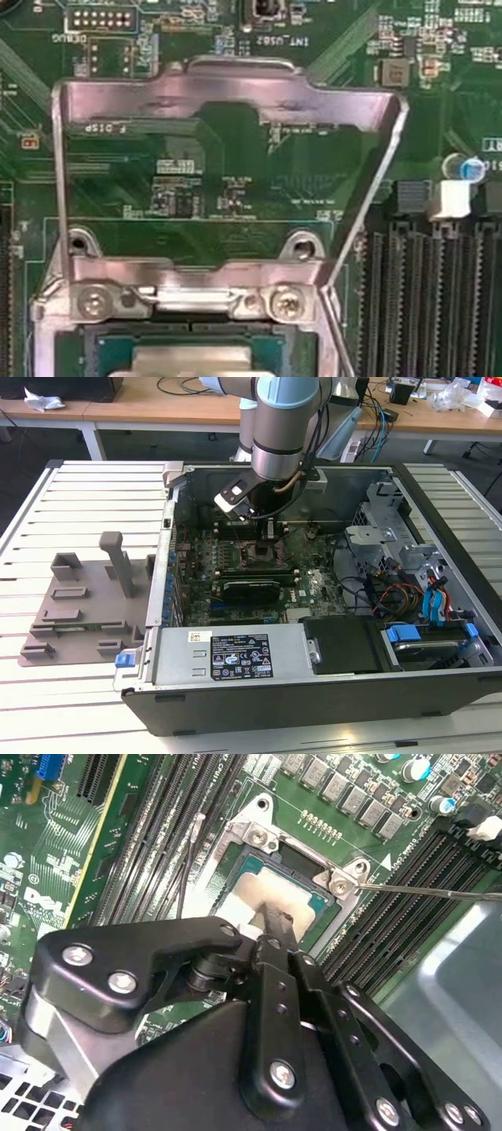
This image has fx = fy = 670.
So how far away from us is point 435,211 in this picture?
(A) 160 mm
(B) 113 mm
(A)
So how far away from us is the motherboard socket at 66,354 in this picture?
(A) 160 mm
(B) 247 mm
(A)
So how far away from us is point 467,339 in this picture?
(A) 113 mm
(B) 177 mm
(B)
So how far away from us is the cpu at 196,360 in this picture?
(A) 78 mm
(B) 160 mm
(C) 112 mm
(B)
So how far away from us is point 128,29 in this picture?
(A) 257 mm
(B) 159 mm
(B)
So how far away from us is point 29,115 in this picture?
(A) 33 mm
(B) 72 mm
(C) 338 mm
(D) 156 mm
(D)
Compute the norm of the vector from point 435,211 to point 29,115.
(A) 206 mm
(B) 98 mm
(B)
